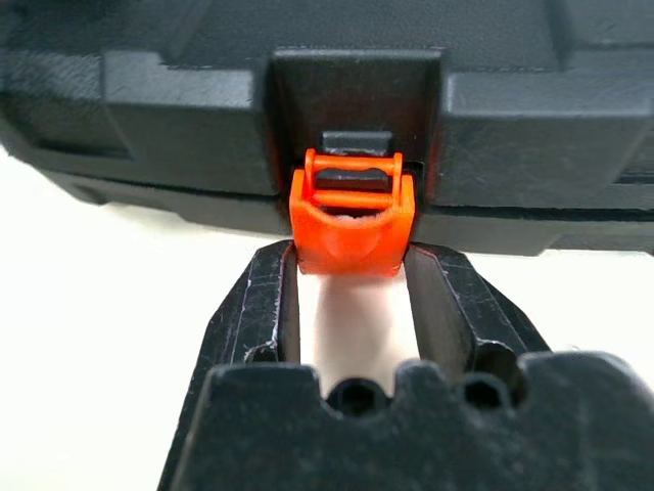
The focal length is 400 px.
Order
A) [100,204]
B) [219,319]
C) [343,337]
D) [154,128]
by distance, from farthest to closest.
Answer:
[100,204] > [343,337] > [154,128] > [219,319]

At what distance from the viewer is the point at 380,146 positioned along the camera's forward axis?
0.09 metres

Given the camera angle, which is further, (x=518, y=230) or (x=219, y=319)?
(x=518, y=230)

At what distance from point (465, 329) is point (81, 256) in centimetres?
12.5

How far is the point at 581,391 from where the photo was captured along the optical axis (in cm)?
5.6

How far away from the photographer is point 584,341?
0.11 m

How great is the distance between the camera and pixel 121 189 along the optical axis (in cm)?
12.5

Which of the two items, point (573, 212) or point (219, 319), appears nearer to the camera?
point (219, 319)

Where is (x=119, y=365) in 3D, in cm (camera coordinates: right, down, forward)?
(-6.0, 3.5, 11.7)

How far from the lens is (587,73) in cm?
7.5

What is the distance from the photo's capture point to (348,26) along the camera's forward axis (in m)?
0.09

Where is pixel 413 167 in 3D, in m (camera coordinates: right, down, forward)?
(0.022, -0.019, 0.099)

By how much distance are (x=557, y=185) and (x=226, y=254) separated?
94mm

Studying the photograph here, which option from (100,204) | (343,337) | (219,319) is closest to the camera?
(219,319)

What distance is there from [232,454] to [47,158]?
0.11 metres

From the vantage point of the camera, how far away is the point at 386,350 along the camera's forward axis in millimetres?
116

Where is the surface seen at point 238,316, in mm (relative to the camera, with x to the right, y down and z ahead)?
(-15, 13, 71)

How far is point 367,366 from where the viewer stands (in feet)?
0.38

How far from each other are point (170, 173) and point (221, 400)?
0.07 m

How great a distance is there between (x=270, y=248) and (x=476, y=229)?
54mm

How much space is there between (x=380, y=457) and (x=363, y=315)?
0.237ft

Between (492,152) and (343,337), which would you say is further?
(343,337)

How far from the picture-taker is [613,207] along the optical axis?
0.09 metres
